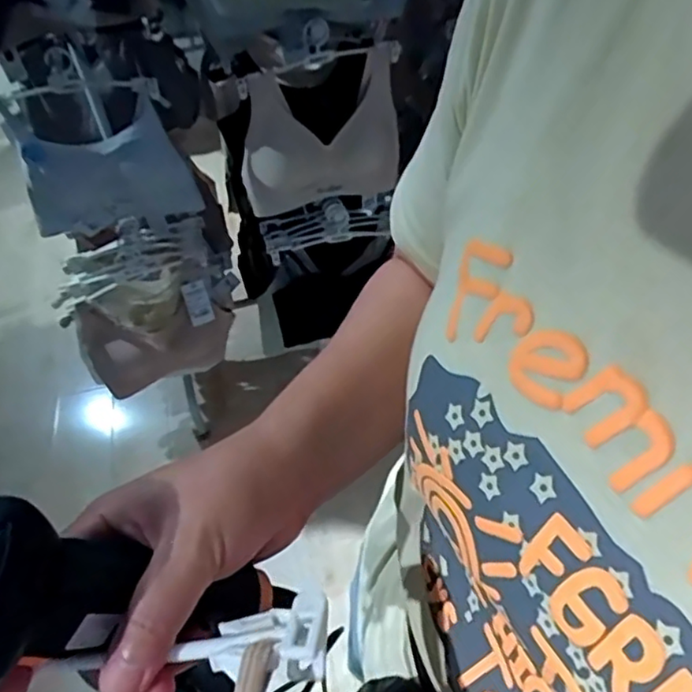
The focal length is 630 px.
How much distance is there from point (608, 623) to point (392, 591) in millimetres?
210

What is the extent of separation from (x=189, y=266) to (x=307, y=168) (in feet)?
1.026

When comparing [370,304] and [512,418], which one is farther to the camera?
[370,304]

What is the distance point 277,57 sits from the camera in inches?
44.89

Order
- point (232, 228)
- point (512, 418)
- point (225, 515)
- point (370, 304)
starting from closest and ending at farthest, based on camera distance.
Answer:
point (512, 418)
point (225, 515)
point (370, 304)
point (232, 228)

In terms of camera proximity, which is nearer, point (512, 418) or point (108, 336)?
point (512, 418)

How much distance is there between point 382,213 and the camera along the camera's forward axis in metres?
1.299

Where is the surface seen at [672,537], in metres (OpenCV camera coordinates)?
(0.090, 0.053, 0.174)

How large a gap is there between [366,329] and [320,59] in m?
0.835

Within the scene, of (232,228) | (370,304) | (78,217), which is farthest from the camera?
(232,228)

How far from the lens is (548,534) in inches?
7.96

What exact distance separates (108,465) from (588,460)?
1.896 m

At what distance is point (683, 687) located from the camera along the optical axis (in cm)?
17.0

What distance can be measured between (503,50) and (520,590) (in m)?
0.190

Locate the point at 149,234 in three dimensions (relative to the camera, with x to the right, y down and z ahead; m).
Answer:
(-0.399, -0.226, 1.280)

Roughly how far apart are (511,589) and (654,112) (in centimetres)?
16.1

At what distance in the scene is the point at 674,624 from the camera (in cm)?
17.3

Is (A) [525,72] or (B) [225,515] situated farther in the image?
(B) [225,515]

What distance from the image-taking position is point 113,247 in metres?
1.291

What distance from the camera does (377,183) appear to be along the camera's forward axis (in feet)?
3.955

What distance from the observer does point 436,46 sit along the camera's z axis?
3.933ft

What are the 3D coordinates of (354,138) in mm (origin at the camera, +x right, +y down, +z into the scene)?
(15, -370, 1125)

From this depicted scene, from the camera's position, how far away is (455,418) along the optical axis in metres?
0.229
